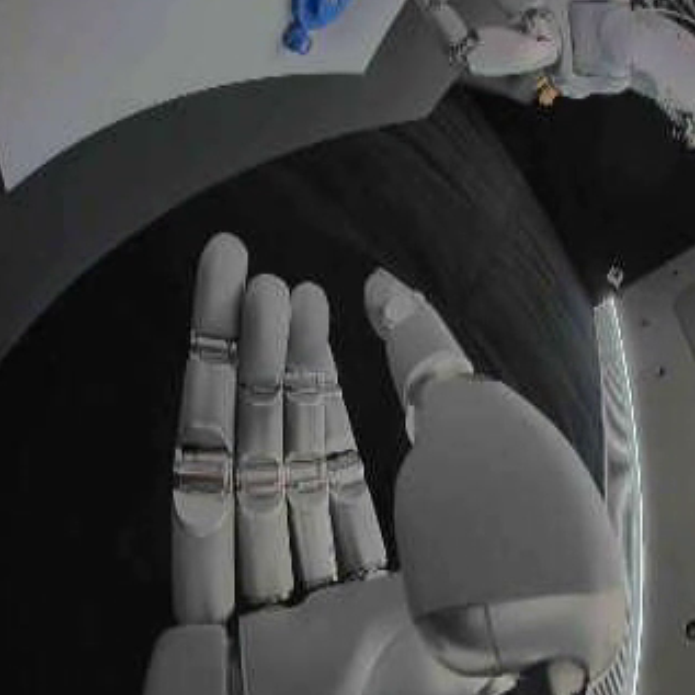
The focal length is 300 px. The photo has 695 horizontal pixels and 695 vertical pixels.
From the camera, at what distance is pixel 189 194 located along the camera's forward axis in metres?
0.280

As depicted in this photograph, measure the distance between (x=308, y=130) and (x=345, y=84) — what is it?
7.1cm

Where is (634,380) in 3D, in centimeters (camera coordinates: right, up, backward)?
(219.0, -11.3, -157.9)

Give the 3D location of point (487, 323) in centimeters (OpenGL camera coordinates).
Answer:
(54.8, 8.8, -108.1)

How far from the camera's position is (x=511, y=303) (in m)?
1.267

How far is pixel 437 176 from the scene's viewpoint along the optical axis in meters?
1.282

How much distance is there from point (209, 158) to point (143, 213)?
77mm

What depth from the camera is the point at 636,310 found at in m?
1.895

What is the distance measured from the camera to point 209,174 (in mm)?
284

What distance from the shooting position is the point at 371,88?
41.5 centimetres

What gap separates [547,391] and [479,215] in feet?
2.584

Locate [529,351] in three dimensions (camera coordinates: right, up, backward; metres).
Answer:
(0.845, 0.006, -1.216)

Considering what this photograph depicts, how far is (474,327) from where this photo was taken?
1.016m

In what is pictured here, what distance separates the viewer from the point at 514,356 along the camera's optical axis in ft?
3.664

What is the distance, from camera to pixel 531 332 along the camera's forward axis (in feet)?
4.235

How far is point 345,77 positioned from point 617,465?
7.087 ft

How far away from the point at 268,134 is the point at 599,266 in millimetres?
3337
